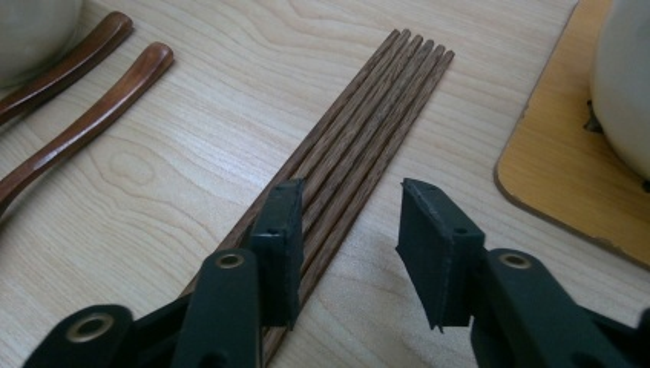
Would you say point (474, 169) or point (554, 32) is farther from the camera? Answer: Point (554, 32)
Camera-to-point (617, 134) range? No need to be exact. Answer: 12 cm
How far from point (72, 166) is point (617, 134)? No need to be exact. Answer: 22 cm
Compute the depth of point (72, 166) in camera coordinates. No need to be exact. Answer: 15 cm
